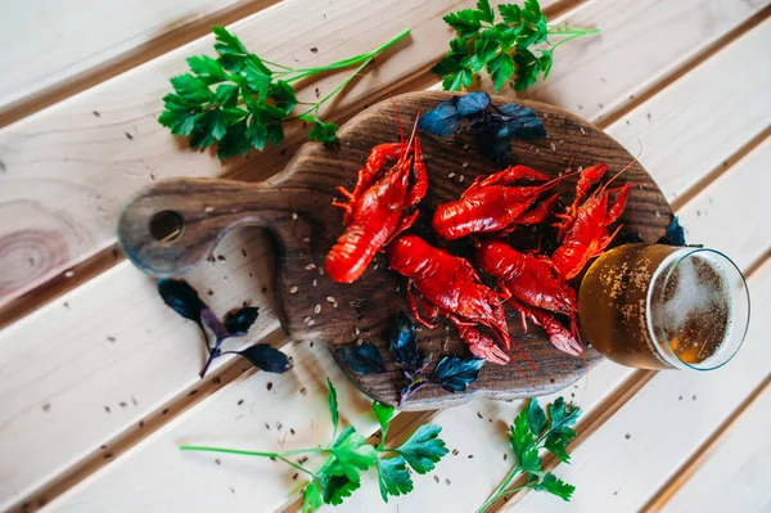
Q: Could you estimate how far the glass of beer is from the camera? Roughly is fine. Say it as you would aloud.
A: sixty-three centimetres
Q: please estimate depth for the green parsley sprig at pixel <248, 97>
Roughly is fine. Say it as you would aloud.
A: sixty centimetres
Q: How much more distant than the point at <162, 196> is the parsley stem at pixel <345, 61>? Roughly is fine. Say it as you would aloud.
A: nine centimetres
